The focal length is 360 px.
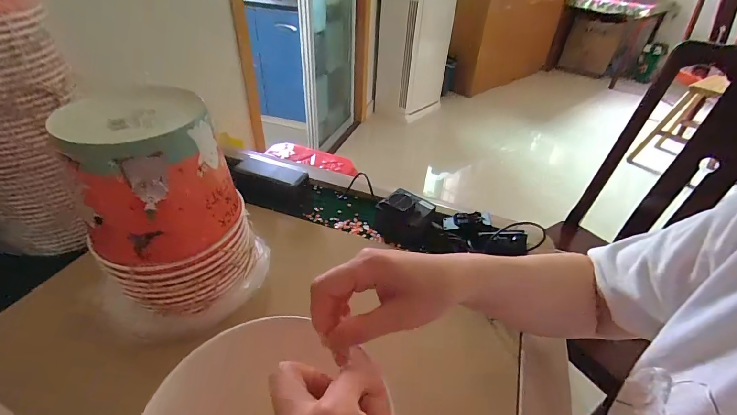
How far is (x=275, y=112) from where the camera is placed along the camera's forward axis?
2.722 meters

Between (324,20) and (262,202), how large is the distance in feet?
5.531

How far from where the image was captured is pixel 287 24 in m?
2.147

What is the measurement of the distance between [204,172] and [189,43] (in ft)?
3.832

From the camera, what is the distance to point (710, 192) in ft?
3.019

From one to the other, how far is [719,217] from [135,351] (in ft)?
1.929

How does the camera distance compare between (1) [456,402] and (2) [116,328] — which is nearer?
(1) [456,402]

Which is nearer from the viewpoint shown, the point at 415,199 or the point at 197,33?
the point at 415,199

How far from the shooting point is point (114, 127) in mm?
332

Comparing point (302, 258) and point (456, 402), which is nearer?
point (456, 402)

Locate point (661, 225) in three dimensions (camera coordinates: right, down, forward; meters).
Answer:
(0.804, 0.051, 0.976)

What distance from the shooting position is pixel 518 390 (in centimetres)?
36.4

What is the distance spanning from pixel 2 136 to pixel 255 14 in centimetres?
204.0

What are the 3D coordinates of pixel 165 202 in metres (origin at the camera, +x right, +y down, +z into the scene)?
(-0.192, -0.005, 0.336)

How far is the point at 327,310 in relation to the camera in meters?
0.249

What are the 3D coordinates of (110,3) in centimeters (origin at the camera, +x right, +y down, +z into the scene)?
(-80.7, -63.6, 111.0)

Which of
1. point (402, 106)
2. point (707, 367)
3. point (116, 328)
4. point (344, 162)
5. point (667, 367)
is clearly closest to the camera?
point (707, 367)

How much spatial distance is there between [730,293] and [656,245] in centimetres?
7.0

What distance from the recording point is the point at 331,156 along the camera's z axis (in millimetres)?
1060

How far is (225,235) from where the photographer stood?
0.403 metres

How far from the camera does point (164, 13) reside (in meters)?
1.176

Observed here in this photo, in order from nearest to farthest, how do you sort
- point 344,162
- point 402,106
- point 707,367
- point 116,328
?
point 707,367 → point 116,328 → point 344,162 → point 402,106

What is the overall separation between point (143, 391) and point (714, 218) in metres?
0.580
